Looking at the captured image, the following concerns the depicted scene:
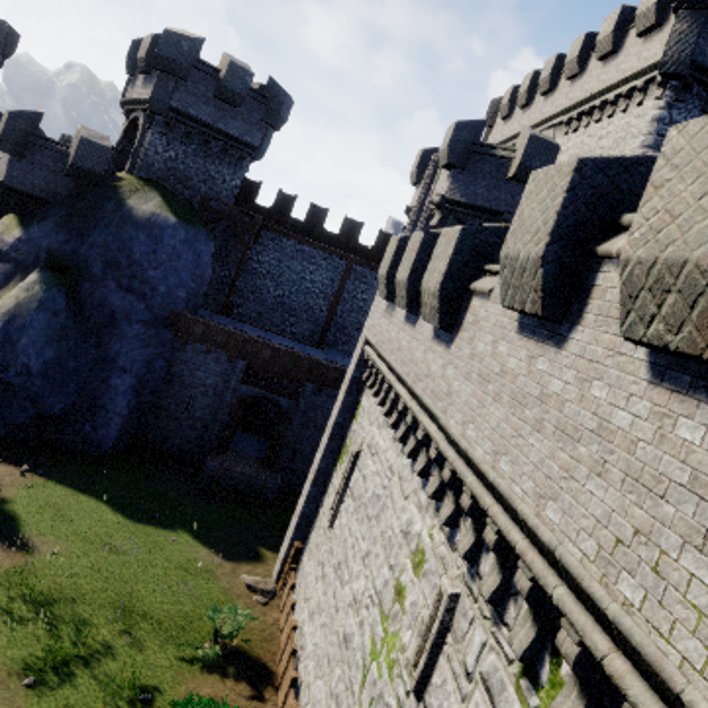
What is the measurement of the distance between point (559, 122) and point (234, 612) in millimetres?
23680

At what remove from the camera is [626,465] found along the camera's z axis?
16.5 feet

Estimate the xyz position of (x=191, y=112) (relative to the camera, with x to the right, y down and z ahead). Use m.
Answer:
(-7.54, -11.34, 28.52)

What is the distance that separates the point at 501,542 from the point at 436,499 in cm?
308

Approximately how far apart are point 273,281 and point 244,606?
18.6m

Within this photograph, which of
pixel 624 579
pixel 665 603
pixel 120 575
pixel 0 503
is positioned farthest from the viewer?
pixel 0 503

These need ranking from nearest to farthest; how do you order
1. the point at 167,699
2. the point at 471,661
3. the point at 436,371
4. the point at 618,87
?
the point at 471,661 → the point at 436,371 → the point at 167,699 → the point at 618,87

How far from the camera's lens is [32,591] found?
1635 cm

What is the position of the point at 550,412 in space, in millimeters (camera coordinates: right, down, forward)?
(2047, 576, 6524)

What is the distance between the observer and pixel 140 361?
26.0 meters

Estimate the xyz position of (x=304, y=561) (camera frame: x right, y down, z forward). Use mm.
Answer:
(-1392, 5997, 19440)

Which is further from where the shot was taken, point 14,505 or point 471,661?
point 14,505

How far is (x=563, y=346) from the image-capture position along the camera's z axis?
6.67 meters

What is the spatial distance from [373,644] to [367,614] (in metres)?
0.85

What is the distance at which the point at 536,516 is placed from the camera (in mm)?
6125

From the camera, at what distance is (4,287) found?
2482 centimetres

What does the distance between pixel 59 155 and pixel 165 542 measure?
56.7 feet

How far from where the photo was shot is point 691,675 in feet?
12.7

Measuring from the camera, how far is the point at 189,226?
27.5 meters

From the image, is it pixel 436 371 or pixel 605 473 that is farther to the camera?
pixel 436 371

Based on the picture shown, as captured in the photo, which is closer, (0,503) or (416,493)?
(416,493)

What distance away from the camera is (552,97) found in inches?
1139

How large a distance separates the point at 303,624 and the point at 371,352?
285 inches
